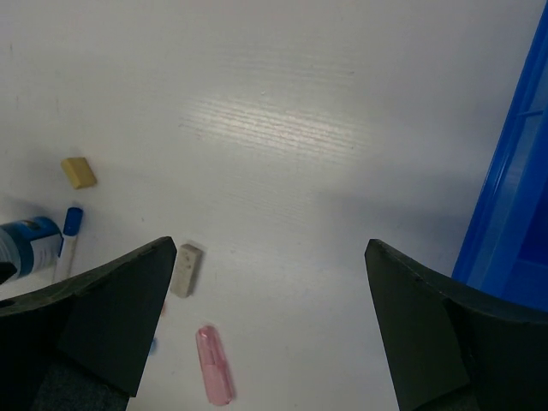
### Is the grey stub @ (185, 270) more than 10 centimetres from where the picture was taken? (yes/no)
yes

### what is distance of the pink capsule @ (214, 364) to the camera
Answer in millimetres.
approx. 351 millimetres

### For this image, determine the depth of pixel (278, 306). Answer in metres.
approx. 0.317 metres

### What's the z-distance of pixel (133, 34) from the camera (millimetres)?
approx. 319 millimetres

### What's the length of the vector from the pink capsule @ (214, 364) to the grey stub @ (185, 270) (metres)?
approx. 0.107 metres

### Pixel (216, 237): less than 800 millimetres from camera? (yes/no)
yes

